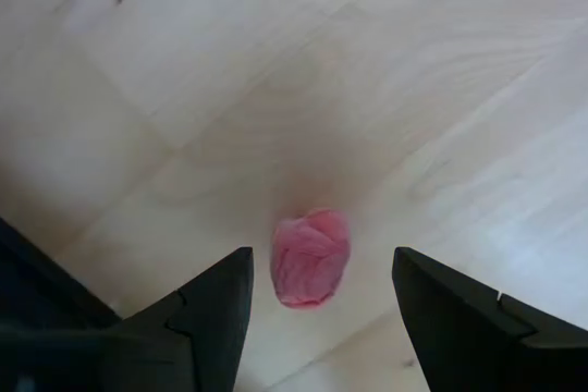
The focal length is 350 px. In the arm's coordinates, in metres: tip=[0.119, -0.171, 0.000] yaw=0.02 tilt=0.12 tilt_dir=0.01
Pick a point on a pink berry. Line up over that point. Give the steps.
Pink berry: at (310, 258)
Going straight down, the gripper lands at: (314, 260)
Gap right in the image ≈ -0.004 m
Gap up in the image ≈ 0.006 m
Image right, in the arm's axes = (cos(yaw), sin(yaw)) = (cos(0.02), sin(0.02)) = (1.000, 0.020)
Image up, in the arm's axes = (-sin(yaw), cos(yaw)) = (-0.020, 1.000)
Move = gap right * image right + gap up * image up = -0.004 * (1.000, 0.020) + 0.006 * (-0.020, 1.000) = (-0.004, 0.006) m
Target = tip + move = (0.119, -0.171) + (-0.004, 0.006) = (0.115, -0.165) m
Distance to move = sqrt((-0.004)^2 + 0.006^2) = 0.007 m
Lined up to begin with (within 0.02 m)? 0.007 < 0.02, so yes
